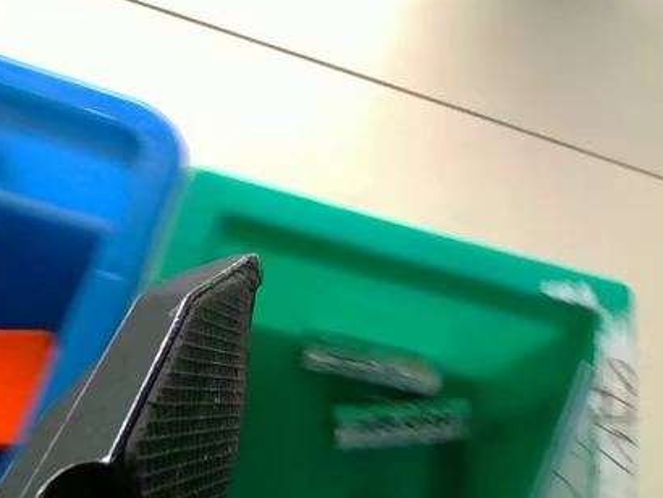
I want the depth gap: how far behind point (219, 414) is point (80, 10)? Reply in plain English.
Behind point (219, 414), at a greater camera distance, sits point (80, 10), by 7.1 inches.

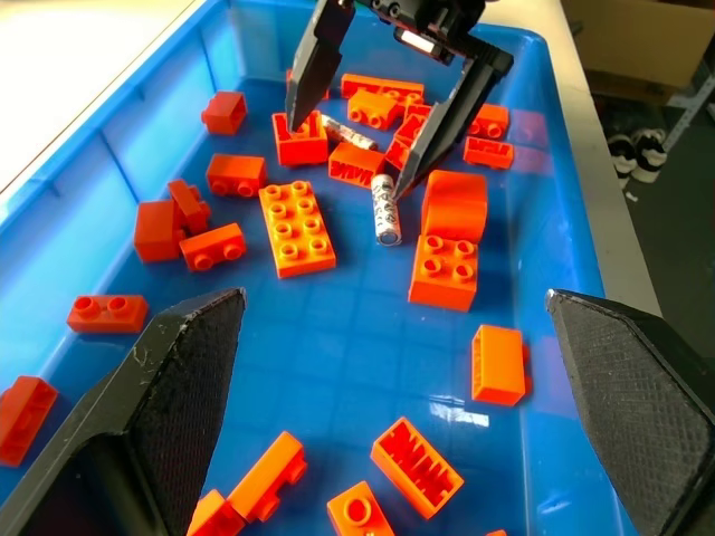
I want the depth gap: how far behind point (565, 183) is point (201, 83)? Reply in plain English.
Behind point (565, 183), at a greater camera distance, sits point (201, 83), by 3.4 inches.

